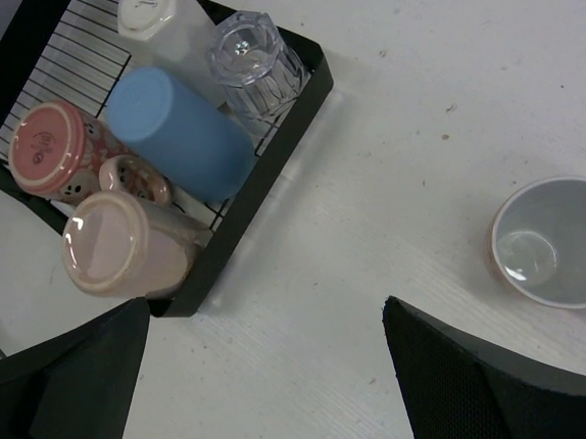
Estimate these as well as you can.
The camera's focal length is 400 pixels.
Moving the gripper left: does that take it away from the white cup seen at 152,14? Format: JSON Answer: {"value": false}
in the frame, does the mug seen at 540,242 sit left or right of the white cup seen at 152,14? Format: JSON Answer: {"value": "right"}
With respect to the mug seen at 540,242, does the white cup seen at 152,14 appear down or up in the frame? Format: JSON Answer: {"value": "up"}
